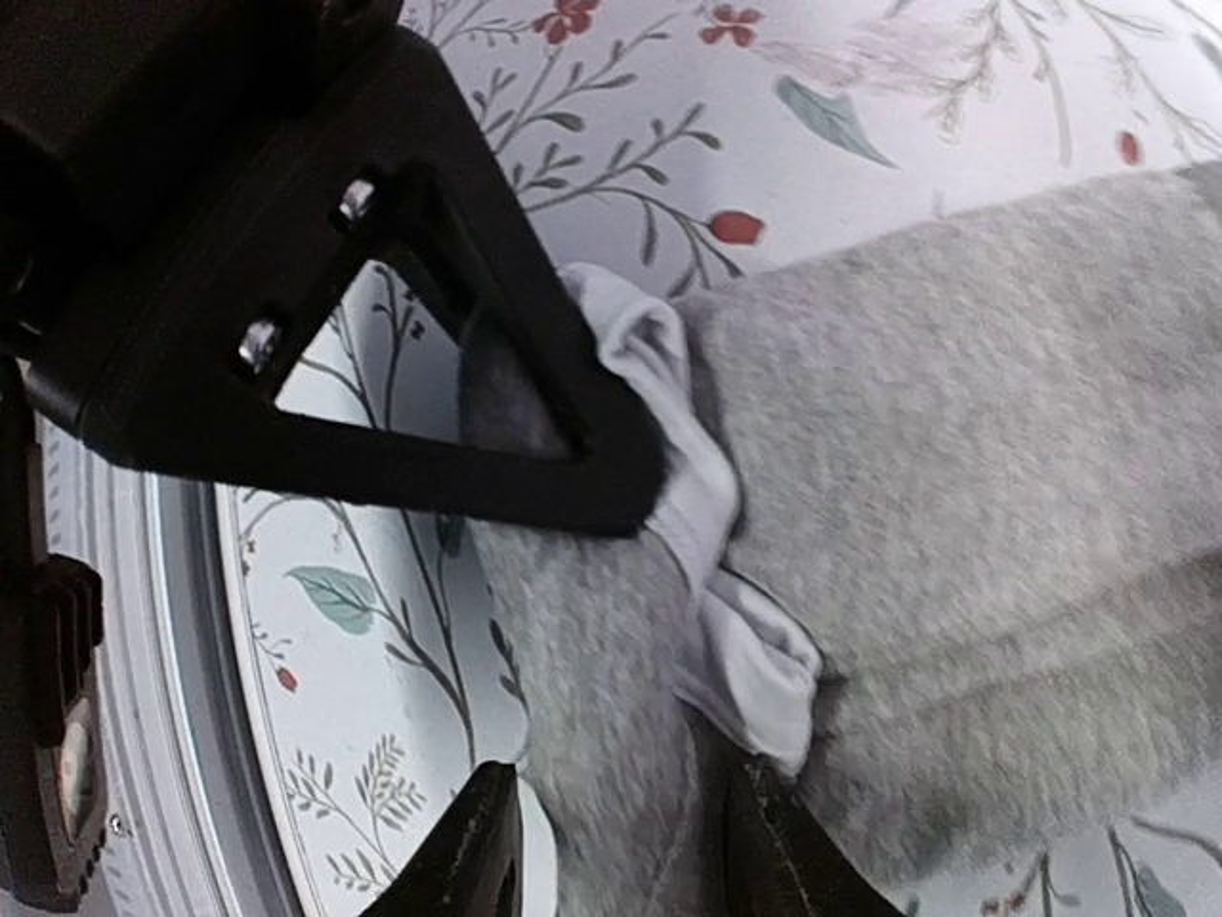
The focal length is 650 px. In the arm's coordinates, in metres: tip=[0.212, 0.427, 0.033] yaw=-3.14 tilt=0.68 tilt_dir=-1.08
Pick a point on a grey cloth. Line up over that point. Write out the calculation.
Grey cloth: pixel (965, 409)
Where the gripper would land: (625, 784)
Offset right in the picture ≈ 0.056 m
Offset up in the picture ≈ 0.060 m
Picture right, in the arm's axes = (cos(yaw), sin(yaw)) = (cos(-3.14), sin(-3.14)) = (-1.000, -0.002)
Picture up, in the arm's axes = (-sin(yaw), cos(yaw)) = (0.002, -1.000)
Move = offset right × picture right + offset up × picture up = 0.056 × (-1.000, -0.002) + 0.060 × (0.002, -1.000) = (-0.056, -0.060) m
Target = tip + move = (0.212, 0.427) + (-0.056, -0.060) = (0.156, 0.367) m
Length of the move = √((-0.056)² + (-0.060)²) = 0.082 m
Lined up before the move (within 0.02 m)? 0.082 ≥ 0.02, so no
